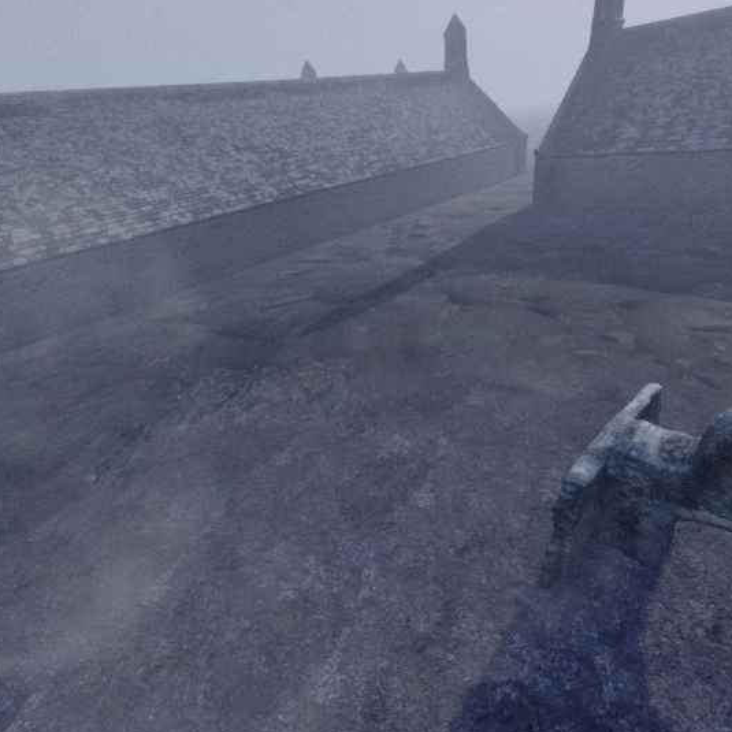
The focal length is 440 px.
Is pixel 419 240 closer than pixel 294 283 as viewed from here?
No

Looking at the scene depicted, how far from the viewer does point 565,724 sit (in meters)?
4.83

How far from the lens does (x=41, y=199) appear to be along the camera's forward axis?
63.1ft

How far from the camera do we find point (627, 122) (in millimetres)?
24343

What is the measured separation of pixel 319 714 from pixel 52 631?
4492 millimetres

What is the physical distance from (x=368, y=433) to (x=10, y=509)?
7.67 meters

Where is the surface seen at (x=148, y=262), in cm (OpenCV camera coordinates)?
(-1008, -484, 2093)

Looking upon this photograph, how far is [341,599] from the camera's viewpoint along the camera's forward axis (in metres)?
6.58

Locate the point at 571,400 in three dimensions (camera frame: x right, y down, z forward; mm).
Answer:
(4777, 796, 9937)

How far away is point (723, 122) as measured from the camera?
21189 millimetres

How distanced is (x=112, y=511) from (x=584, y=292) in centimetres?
1526

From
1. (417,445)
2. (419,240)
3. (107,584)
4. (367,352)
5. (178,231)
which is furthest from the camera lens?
(419,240)

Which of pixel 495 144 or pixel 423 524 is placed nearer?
pixel 423 524

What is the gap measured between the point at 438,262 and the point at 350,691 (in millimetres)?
17826

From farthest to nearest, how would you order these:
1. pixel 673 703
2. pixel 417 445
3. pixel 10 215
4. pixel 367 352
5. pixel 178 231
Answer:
pixel 178 231 > pixel 10 215 > pixel 367 352 > pixel 417 445 > pixel 673 703

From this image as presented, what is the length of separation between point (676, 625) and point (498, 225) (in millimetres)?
23021

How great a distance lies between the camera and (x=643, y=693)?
496 centimetres

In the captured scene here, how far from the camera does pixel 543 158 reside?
27003 millimetres

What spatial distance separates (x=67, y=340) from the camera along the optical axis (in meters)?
18.0

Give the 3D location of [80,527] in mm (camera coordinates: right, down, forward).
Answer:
(-5523, 3135, 8748)

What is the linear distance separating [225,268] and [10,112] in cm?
1109

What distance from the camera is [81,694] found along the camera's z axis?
6.01m

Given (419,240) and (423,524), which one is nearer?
(423,524)
